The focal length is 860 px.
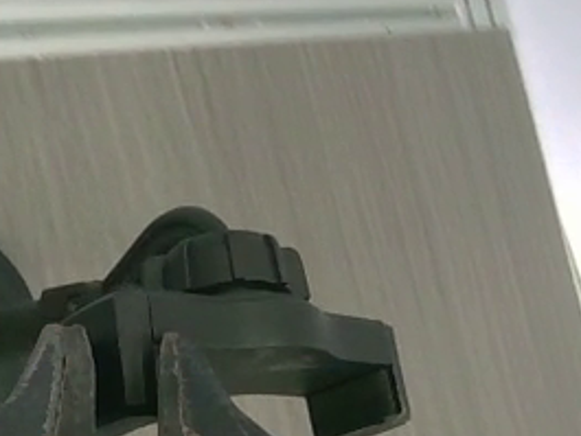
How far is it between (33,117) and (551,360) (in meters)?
0.422

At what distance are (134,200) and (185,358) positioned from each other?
28.6 cm

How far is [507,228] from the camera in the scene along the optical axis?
2.086 feet

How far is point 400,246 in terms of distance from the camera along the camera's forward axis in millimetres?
547

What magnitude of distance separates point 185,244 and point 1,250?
0.681ft

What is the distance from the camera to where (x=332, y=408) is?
0.631 feet

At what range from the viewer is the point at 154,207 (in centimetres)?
41.9

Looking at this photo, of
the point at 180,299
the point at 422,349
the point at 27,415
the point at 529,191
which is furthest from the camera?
the point at 529,191

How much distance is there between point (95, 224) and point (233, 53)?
0.140 metres

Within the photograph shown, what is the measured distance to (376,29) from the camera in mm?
591

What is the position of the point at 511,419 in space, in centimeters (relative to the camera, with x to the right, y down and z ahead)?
(14.3, 13.4, 59.4)

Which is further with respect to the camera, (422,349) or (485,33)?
(485,33)

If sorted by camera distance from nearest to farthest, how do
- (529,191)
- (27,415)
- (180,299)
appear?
1. (27,415)
2. (180,299)
3. (529,191)

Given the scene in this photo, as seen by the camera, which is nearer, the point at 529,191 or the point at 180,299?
the point at 180,299

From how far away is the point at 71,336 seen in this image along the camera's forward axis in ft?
0.468

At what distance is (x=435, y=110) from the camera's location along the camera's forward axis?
1.977 ft

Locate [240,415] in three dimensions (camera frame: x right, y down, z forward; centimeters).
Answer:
(-0.6, 2.5, 10.8)

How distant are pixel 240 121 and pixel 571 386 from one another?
33.8cm

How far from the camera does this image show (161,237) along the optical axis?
201 mm

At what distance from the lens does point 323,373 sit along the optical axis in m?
0.180

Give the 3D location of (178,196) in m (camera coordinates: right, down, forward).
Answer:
(-0.057, -0.011, 0.431)

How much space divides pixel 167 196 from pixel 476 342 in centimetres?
25.6
